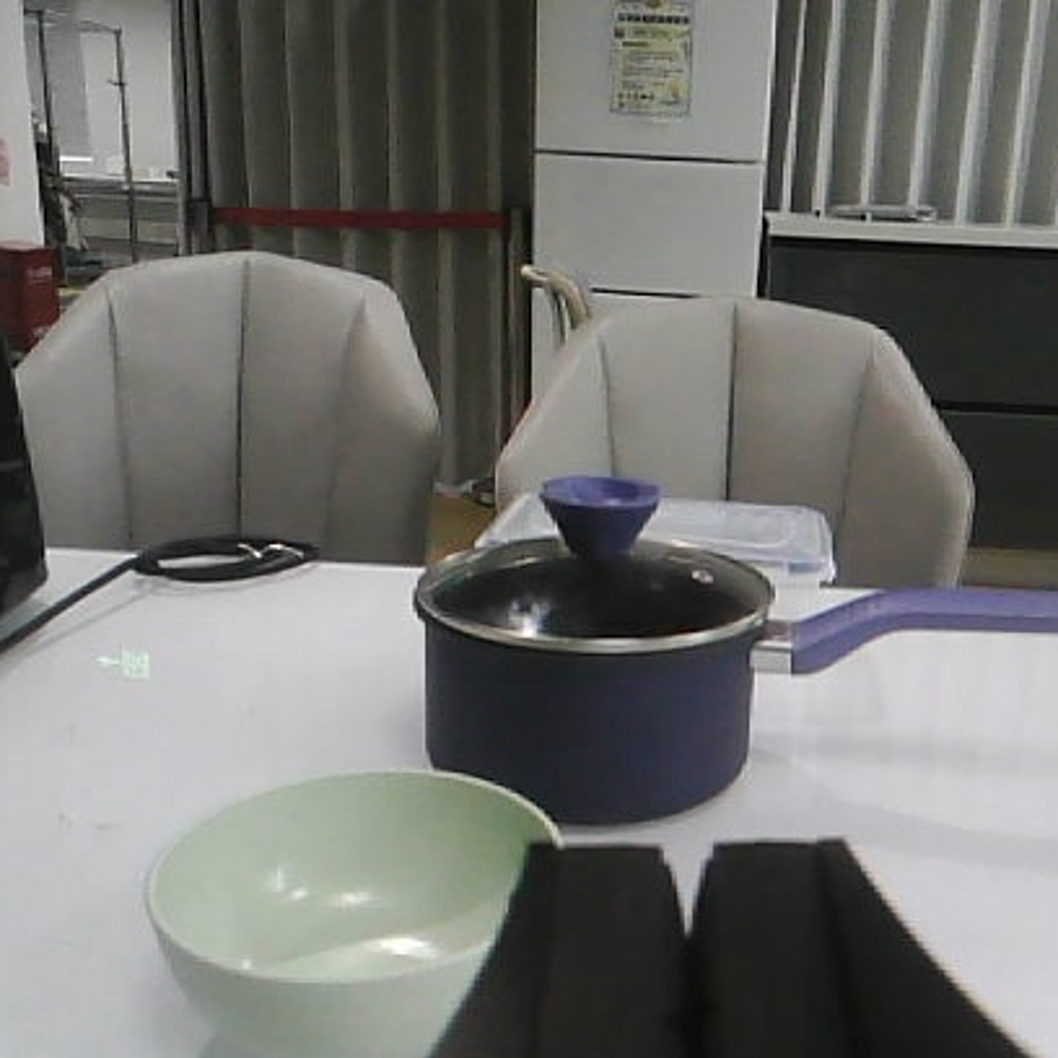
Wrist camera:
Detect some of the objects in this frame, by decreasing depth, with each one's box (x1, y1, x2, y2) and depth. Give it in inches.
beige chair: [16, 252, 438, 563]; 61.3 in
beige chair: [495, 298, 972, 586]; 54.6 in
small blue bowl: [539, 475, 661, 563]; 23.6 in

